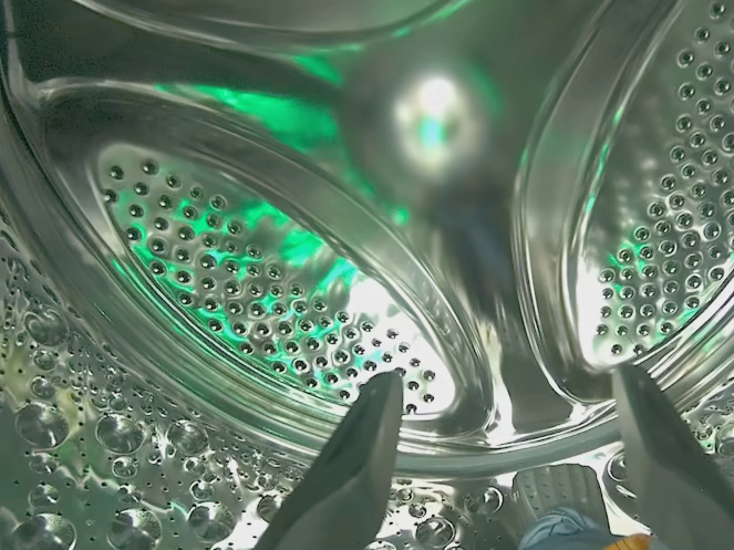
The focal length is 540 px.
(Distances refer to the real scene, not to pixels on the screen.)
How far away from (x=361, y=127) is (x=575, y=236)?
5.56 inches

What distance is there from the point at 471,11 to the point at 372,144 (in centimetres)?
8.9

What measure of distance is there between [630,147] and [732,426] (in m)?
0.178

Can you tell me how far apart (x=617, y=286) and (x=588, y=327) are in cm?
3.4

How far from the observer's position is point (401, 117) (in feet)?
1.029

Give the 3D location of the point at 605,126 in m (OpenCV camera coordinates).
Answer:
(0.133, -0.086, 0.295)

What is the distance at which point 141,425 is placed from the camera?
356mm

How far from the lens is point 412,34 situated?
0.954ft

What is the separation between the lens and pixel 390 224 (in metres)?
0.344

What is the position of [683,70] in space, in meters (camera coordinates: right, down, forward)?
(0.174, -0.116, 0.280)

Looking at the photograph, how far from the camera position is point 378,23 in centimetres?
29.3

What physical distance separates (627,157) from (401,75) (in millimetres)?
137

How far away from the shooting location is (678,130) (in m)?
0.293

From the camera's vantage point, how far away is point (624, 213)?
314 millimetres

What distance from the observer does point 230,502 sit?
1.169ft

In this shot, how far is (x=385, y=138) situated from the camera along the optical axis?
1.055 ft

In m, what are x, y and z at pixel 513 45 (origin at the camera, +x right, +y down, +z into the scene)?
(0.075, -0.120, 0.282)

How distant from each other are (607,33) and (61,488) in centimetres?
37.1
